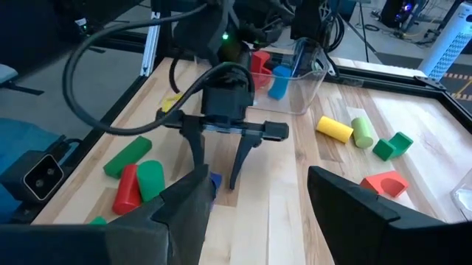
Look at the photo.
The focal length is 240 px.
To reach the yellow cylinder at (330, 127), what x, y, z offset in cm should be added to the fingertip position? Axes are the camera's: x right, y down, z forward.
(15.4, -2.8, 33.3)
